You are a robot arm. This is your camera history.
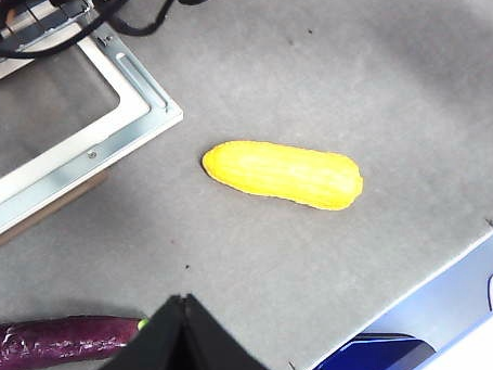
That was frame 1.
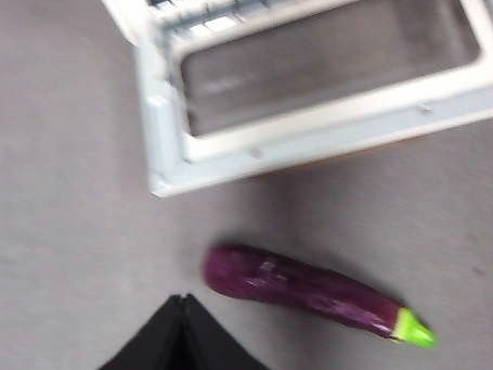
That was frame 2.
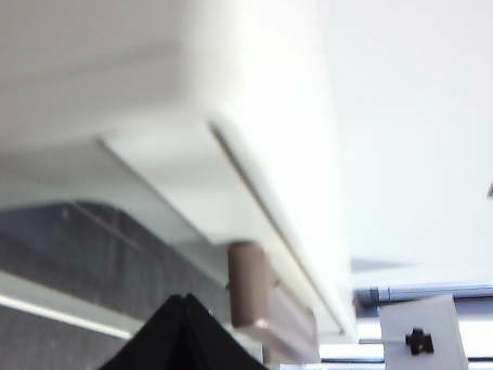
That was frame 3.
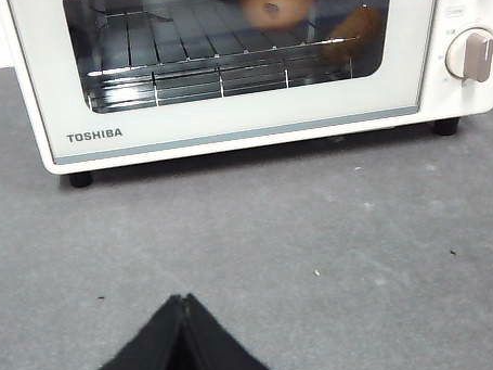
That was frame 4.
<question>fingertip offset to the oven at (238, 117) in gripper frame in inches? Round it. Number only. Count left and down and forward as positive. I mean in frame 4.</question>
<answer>(-2, 0, 11)</answer>
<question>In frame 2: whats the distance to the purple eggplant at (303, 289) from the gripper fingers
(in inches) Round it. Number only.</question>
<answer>10</answer>
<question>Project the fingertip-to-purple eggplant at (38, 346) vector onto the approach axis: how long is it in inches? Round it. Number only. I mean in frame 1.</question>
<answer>8</answer>
